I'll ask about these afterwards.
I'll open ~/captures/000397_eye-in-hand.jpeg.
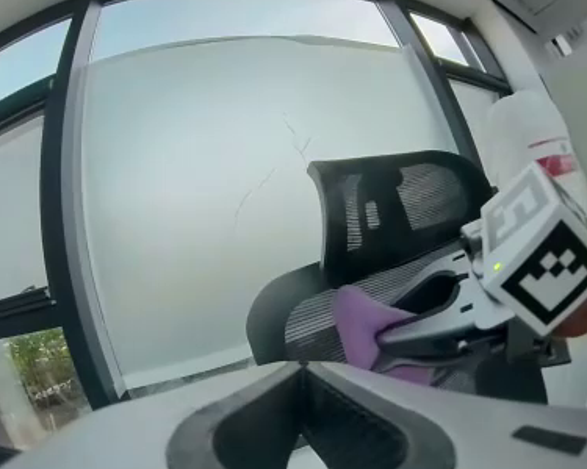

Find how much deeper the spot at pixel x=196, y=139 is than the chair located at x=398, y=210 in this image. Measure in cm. about 43.3 cm
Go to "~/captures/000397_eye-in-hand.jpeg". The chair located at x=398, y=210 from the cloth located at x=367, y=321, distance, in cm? about 20.0 cm
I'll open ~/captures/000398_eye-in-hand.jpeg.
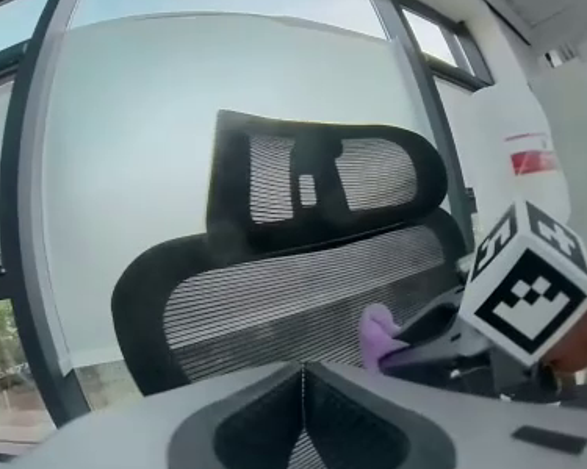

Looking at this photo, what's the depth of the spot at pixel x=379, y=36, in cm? about 105.7 cm
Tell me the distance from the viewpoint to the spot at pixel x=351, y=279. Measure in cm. about 29.5 cm
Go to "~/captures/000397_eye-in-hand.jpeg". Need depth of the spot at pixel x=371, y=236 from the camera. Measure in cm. about 32.2 cm
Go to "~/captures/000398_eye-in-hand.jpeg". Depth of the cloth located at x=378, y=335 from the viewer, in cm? about 23.3 cm
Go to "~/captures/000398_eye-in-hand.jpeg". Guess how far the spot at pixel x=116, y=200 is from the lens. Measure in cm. about 64.1 cm
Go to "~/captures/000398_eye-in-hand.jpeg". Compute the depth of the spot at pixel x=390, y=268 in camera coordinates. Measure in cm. about 32.3 cm
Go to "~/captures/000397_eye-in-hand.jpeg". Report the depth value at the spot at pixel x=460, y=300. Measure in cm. about 16.8 cm
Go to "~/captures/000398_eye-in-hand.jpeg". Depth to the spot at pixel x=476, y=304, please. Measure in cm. about 12.3 cm
